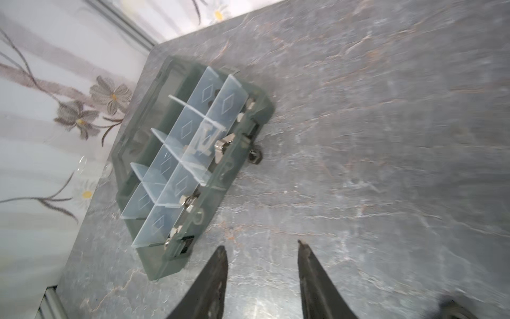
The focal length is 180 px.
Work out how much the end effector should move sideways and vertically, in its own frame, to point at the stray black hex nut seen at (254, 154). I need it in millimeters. 8mm to the left / 38mm down
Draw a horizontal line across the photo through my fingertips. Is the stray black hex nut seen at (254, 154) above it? yes
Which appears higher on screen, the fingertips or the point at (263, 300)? the fingertips
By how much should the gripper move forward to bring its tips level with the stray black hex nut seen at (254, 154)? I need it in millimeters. 183mm
